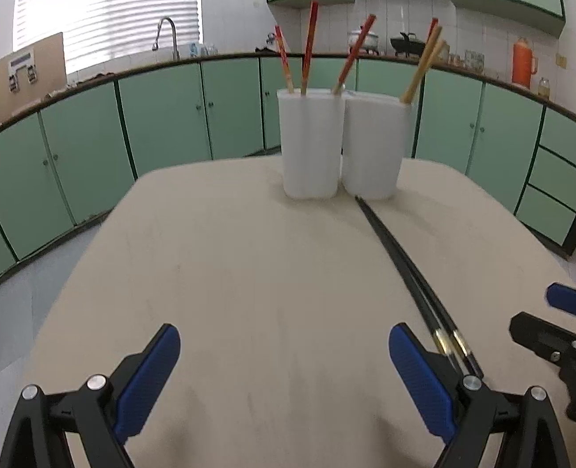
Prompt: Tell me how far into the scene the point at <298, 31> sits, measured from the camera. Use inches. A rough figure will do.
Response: 85 in

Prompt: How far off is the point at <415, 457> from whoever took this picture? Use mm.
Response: 93 mm

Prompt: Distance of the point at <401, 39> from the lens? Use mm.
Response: 1291 mm

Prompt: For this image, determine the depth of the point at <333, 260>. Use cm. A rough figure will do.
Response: 23 cm

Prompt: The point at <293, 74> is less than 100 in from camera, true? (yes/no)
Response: yes

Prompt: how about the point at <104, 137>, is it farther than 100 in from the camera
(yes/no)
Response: no

